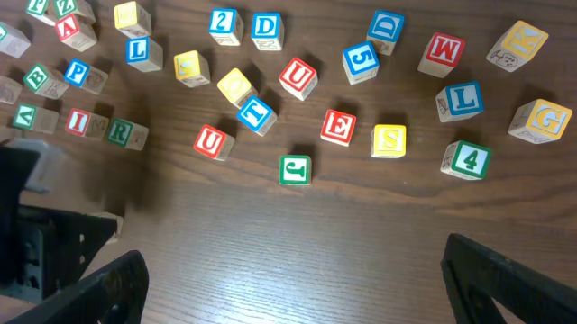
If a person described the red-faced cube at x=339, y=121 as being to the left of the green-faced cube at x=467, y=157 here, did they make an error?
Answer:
no
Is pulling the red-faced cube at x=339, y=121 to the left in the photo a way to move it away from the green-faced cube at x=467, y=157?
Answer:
yes
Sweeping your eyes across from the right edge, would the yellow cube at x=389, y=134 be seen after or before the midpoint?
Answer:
before
